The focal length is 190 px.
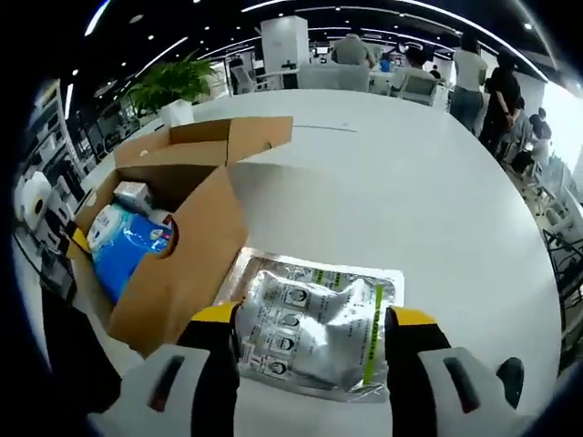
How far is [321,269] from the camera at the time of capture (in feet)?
0.580

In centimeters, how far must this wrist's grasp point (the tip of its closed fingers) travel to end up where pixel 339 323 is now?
3.4

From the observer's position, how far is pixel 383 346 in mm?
119

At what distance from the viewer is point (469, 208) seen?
0.214 m

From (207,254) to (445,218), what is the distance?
0.276m

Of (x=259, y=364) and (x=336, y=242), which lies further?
(x=336, y=242)

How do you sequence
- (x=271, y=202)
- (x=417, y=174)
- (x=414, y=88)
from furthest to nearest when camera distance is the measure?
(x=414, y=88) > (x=417, y=174) > (x=271, y=202)

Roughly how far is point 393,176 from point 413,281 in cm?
17.2

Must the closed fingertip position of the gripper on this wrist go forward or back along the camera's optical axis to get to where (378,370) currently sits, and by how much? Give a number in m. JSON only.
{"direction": "back", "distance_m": 0.021}

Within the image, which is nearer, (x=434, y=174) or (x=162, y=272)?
(x=162, y=272)

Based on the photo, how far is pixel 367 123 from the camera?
1.393 feet

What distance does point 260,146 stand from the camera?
0.186m

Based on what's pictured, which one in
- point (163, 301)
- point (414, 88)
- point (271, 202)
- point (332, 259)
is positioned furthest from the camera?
point (414, 88)

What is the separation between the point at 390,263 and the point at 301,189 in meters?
0.147

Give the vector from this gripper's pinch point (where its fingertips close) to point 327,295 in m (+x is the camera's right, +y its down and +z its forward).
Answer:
(0.008, 0.007, 0.029)

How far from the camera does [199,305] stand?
0.135 meters

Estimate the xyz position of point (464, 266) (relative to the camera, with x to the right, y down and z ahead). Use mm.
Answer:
(180, 49, 158)

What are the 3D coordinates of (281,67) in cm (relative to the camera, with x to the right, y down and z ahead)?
(-62.2, -404.1, 378.2)

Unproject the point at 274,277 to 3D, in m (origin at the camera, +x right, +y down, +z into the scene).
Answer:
(-0.028, 0.051, 0.173)

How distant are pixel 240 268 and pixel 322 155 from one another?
0.232 metres

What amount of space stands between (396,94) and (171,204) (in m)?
2.413

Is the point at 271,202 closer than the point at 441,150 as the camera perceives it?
Yes

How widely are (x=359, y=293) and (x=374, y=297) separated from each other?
14 millimetres

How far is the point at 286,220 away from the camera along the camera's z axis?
22.0 cm

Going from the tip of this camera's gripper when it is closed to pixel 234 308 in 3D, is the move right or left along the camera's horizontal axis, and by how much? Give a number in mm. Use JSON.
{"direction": "left", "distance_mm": 50}

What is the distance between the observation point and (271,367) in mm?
118

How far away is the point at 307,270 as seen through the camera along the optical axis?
175 mm
